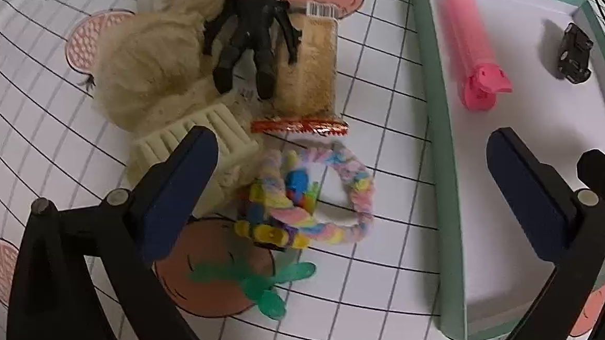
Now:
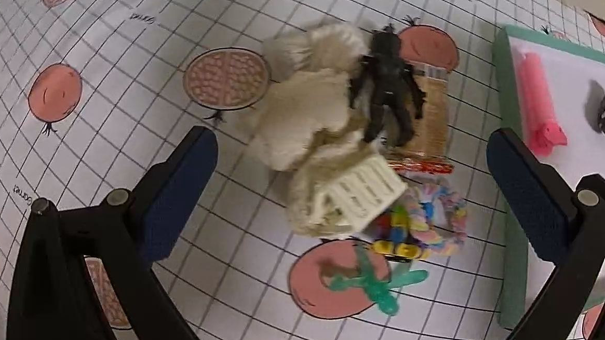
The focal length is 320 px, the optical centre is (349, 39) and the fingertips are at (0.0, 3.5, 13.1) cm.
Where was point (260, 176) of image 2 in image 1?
[124, 143]
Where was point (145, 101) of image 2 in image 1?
[33, 74]
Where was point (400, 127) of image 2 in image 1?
[257, 71]
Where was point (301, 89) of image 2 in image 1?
[137, 33]
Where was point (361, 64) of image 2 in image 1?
[222, 5]
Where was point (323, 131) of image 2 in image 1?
[164, 80]
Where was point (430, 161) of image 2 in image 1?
[314, 118]
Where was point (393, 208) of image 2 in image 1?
[252, 177]
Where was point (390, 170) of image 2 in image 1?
[237, 125]
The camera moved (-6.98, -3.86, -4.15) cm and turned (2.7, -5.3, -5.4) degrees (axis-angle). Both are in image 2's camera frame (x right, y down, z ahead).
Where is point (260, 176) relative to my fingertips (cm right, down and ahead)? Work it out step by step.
Same point in image 1: (124, 143)
Lens distortion: too large to triangulate
Estimated depth ~ 21.0 cm
Right of the camera ~ -6.4 cm
Down from the camera ~ 10.0 cm
Offset = (right, down, depth) - fingertips = (-6.4, 10.0, 21.0) - (0.0, 3.5, 13.1) = (-6.4, 6.5, 7.9) cm
Between the fingers? no
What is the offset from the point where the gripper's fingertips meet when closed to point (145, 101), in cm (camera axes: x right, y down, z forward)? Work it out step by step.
Same point in image 1: (33, 74)
Lens distortion: too large to triangulate
Estimated depth ~ 22.1 cm
Right of the camera ~ -16.8 cm
Down from the camera ~ 5.1 cm
Offset = (right, down, depth) - fingertips = (-16.8, 5.1, 22.1) - (0.0, 3.5, 13.1) = (-16.8, 1.6, 9.0) cm
Between the fingers? no
